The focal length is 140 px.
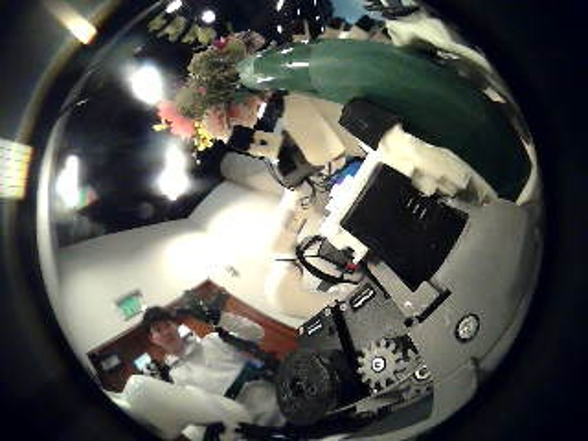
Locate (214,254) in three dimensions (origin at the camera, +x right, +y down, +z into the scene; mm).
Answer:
(-1092, 541, 1830)

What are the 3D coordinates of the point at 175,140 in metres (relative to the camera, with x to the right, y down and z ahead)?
(-1.839, -1.243, 1.640)

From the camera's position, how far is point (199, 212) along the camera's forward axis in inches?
98.59

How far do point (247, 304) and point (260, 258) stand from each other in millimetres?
689

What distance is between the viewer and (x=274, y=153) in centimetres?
14.9

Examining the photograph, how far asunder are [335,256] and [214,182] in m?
3.129

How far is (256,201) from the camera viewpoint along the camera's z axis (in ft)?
9.520

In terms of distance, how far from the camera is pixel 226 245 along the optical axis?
2.026 metres

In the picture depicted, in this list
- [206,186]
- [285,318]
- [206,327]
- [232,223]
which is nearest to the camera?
[206,327]

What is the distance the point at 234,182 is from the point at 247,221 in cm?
141.2

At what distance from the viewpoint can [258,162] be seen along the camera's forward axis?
261.9cm

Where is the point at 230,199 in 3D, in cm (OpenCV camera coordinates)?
(-127.2, -39.1, 286.5)

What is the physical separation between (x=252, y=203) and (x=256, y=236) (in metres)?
0.885

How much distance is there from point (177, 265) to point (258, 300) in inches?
45.65

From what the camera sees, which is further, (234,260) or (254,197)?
(254,197)

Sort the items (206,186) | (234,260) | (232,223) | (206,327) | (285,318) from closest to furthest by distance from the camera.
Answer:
1. (206,327)
2. (285,318)
3. (234,260)
4. (232,223)
5. (206,186)

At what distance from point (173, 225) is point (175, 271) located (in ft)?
3.763

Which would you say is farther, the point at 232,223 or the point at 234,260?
the point at 232,223

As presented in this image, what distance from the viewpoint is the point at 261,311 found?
135.3 cm

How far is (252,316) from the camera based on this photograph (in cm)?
126.3

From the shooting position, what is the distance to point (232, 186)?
125.95 inches

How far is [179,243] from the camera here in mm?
1792
